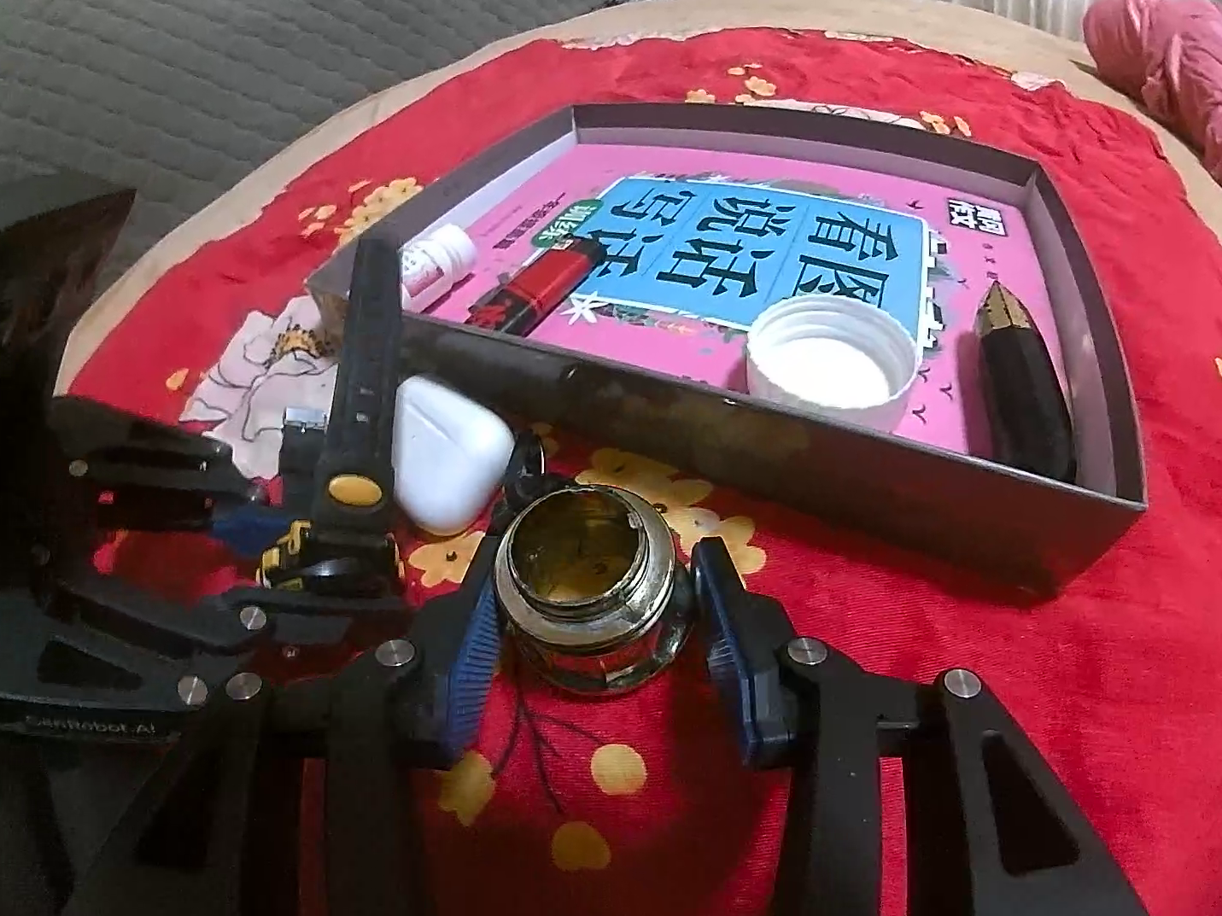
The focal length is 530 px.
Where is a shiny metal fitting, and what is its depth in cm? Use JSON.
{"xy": [613, 640], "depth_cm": 9.2}
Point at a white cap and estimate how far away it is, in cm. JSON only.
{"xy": [836, 358], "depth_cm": 15.0}
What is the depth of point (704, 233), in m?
0.218
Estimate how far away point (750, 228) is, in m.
0.216
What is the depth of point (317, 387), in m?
0.207
